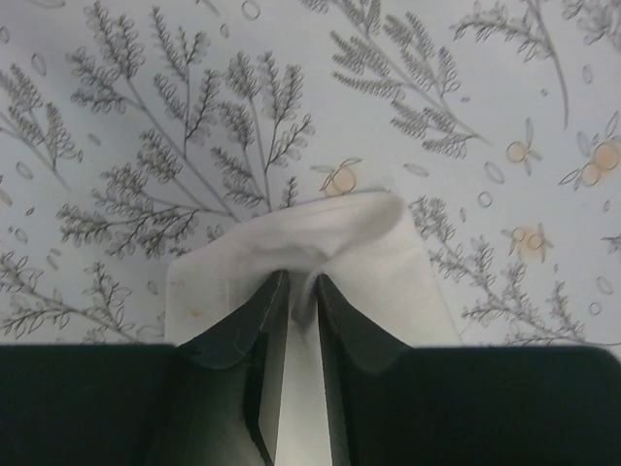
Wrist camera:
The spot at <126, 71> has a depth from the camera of 0.131 meters.
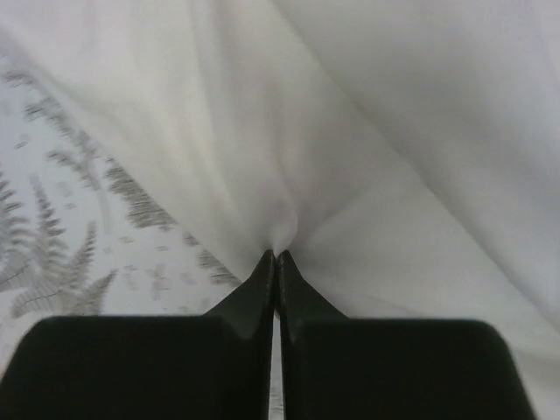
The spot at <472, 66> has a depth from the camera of 0.119 meters.
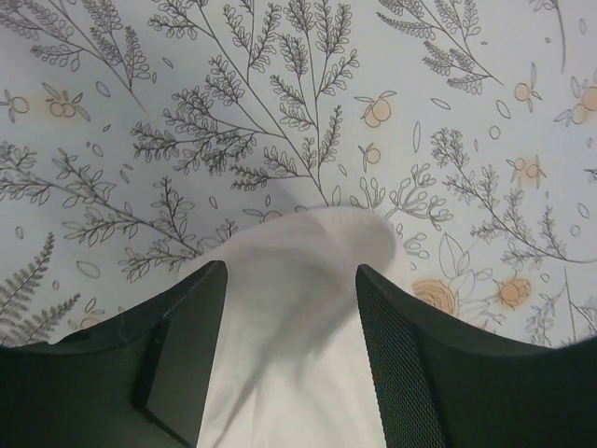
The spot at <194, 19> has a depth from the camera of 0.141 meters.
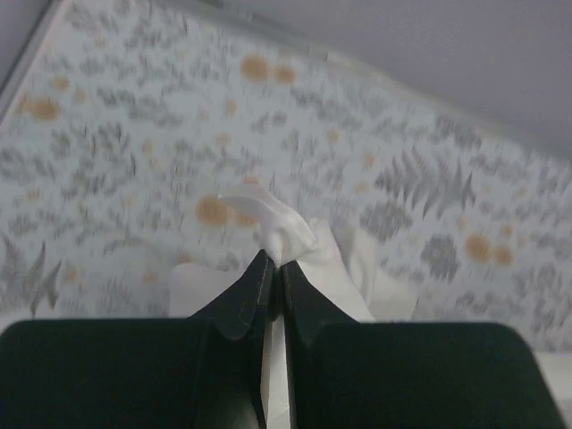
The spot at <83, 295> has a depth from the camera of 0.367 meters.
